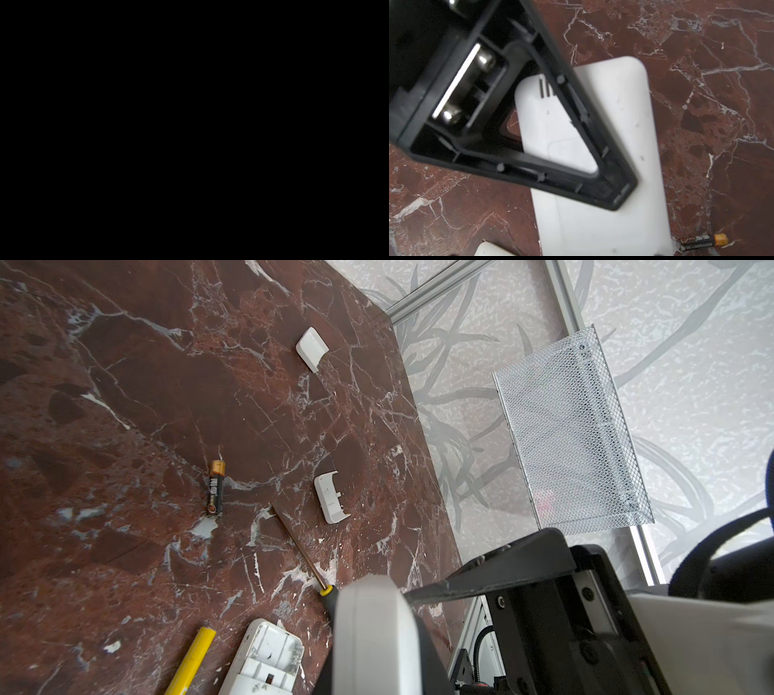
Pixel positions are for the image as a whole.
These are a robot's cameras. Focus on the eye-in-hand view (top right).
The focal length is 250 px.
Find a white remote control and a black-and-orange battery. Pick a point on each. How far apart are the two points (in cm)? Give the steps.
White remote control: at (594, 234), depth: about 9.7 cm
Black-and-orange battery: at (702, 241), depth: about 22.7 cm
Offset in the image plane: about 13.5 cm
Depth offset = 22.7 - 9.7 = 13.0 cm
Distance = sqrt(offset in the image plane^2 + depth offset^2) = sqrt(13.5^2 + 13.0^2) = 18.7 cm
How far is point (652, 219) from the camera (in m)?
0.095
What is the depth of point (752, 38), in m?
0.337
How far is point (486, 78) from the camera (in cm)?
8.5
